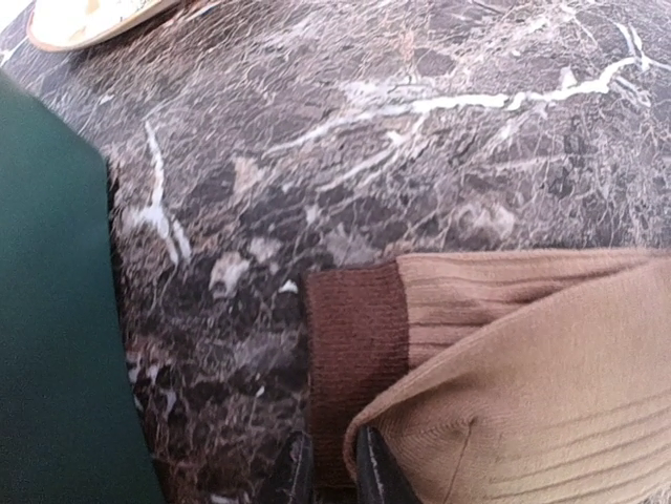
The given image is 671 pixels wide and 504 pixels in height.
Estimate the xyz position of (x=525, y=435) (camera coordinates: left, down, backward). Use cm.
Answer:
(-6.3, 5.8, -9.3)

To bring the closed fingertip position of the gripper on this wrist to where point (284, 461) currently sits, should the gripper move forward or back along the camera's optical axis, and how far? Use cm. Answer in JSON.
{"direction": "back", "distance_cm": 2.0}

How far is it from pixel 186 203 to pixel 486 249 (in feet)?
0.354

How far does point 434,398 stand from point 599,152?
0.110 meters

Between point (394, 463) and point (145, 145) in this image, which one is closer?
point (394, 463)

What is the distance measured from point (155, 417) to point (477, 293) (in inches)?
4.72

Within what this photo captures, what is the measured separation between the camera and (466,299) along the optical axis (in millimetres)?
104

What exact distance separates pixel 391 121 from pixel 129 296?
118mm

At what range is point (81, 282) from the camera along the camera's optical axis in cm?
10.0

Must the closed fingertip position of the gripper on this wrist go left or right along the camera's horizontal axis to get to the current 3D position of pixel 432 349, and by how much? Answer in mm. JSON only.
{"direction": "right", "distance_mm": 30}

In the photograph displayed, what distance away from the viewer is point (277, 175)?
0.124m

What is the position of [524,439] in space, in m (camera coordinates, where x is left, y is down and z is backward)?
(-0.063, 0.059, -0.093)

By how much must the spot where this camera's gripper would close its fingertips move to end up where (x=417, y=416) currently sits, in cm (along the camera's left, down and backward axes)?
(-2.6, -0.2, -1.1)

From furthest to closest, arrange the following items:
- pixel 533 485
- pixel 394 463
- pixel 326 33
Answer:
pixel 326 33, pixel 533 485, pixel 394 463

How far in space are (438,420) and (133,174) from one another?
14.9 centimetres

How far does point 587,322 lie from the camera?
95 mm

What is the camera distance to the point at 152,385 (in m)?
0.116

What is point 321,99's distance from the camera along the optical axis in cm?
12.8

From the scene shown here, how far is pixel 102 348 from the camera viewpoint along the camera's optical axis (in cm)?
10.1

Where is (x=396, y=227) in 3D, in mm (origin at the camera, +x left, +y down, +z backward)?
(-22, -8, -114)

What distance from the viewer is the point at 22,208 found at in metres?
0.077

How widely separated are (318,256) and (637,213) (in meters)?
0.122

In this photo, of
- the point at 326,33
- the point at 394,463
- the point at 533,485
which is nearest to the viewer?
the point at 394,463

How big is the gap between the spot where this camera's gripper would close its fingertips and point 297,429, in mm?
20

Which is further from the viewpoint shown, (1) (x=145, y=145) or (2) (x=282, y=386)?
(1) (x=145, y=145)

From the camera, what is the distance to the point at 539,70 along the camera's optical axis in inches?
4.62
